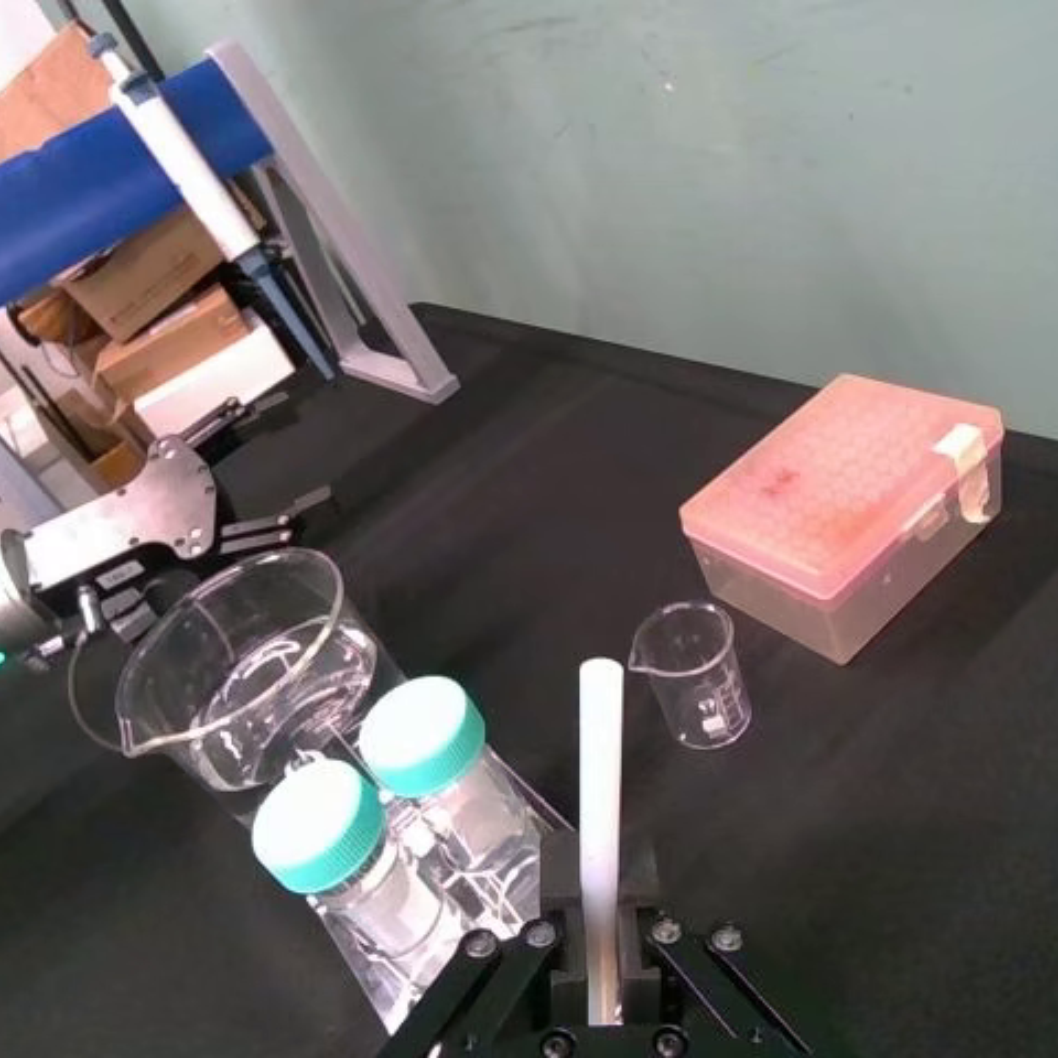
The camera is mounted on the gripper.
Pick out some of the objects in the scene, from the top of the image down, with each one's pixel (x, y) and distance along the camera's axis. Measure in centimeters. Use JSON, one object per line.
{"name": "cardboard box", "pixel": [128, 287], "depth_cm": 176.9}
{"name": "cardboard box", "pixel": [186, 338], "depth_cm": 175.0}
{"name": "pink plastic box", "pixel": [827, 527], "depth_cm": 34.6}
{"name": "small glass beaker", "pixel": [686, 651], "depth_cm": 35.2}
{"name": "small glass beaker", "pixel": [267, 662], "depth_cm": 36.0}
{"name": "bottle with teal cap", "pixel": [424, 741], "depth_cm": 23.8}
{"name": "bottle with teal cap", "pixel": [320, 832], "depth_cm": 22.7}

